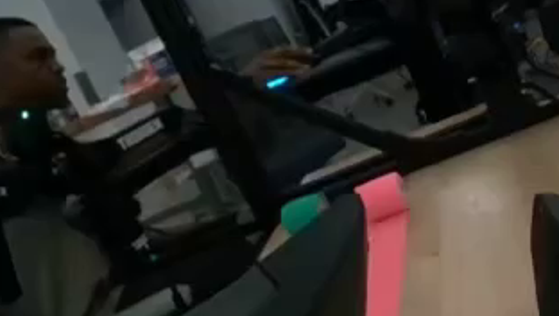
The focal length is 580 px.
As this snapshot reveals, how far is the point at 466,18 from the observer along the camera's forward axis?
669 mm

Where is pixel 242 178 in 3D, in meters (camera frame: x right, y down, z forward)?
(-0.046, 0.027, 0.823)

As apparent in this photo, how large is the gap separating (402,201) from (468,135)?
5.69 inches

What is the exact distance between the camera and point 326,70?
1162mm

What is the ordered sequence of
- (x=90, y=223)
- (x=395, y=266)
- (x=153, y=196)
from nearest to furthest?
1. (x=395, y=266)
2. (x=90, y=223)
3. (x=153, y=196)

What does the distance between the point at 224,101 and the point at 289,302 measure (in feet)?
2.434

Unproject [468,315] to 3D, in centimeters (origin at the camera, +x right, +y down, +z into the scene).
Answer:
(14.1, 11.7, 42.1)

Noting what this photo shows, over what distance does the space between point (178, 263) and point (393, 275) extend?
45.4cm

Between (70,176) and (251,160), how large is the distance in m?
0.270

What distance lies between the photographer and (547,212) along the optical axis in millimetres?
93

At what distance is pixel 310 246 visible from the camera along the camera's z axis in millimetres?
82

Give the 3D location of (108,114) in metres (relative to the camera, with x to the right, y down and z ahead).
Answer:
(-0.801, -0.216, 2.959)

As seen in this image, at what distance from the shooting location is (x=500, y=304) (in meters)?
0.411

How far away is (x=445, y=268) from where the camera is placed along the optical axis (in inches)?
19.48

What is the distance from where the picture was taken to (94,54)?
5.637 metres

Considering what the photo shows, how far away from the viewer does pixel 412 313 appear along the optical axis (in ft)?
1.515

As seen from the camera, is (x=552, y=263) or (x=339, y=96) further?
(x=339, y=96)

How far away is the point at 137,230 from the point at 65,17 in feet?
16.588

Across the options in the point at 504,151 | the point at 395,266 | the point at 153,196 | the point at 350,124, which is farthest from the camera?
the point at 153,196

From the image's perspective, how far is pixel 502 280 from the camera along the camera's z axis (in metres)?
0.434

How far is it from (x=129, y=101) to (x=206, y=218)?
6.929 feet

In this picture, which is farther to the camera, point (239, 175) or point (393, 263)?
point (239, 175)

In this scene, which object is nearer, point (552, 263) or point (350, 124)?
point (552, 263)
